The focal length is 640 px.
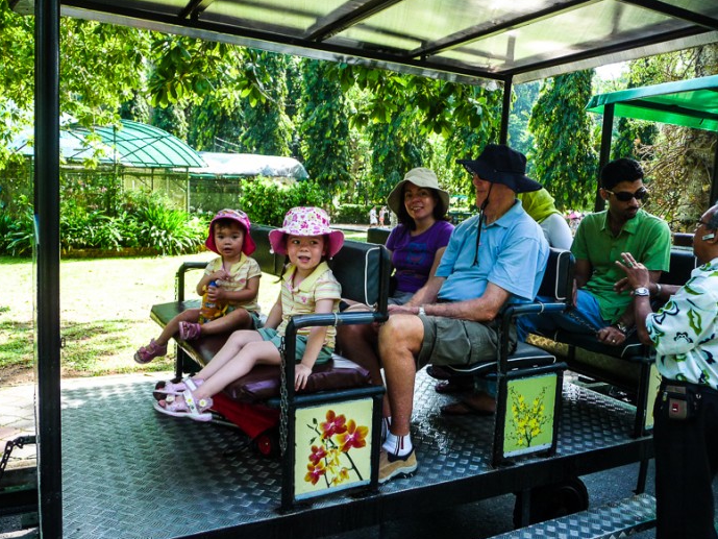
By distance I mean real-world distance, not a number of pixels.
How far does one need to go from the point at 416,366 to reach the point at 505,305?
599mm

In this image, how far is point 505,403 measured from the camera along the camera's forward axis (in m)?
2.97

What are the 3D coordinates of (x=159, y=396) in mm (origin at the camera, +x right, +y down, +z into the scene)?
(-1061, 678, 3394)

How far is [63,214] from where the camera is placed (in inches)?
632

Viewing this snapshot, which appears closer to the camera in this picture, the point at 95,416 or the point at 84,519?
the point at 84,519

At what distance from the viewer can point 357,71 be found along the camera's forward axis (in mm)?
5720

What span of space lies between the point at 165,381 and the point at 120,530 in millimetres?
1500

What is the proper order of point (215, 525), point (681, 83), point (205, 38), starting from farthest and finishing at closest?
1. point (681, 83)
2. point (205, 38)
3. point (215, 525)

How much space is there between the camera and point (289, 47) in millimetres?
4452

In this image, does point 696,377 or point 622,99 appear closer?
point 696,377

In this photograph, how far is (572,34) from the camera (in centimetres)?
414

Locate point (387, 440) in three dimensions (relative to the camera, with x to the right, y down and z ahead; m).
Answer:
(0.13, 0.78, 2.91)

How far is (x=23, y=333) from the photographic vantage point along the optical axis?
7842 millimetres

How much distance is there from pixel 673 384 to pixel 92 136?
8321 millimetres

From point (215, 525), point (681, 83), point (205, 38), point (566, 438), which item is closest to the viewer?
point (215, 525)

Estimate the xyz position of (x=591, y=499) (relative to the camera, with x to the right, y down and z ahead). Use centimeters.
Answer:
(151, 150, 415)

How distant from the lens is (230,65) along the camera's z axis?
25.9 ft

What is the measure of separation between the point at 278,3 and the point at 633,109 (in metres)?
4.74

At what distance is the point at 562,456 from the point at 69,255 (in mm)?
14288

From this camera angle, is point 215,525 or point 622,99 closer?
point 215,525

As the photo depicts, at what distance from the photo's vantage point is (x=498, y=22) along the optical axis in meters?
4.08

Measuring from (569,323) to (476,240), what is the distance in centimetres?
81

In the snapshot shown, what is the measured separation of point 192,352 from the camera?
3.65 metres
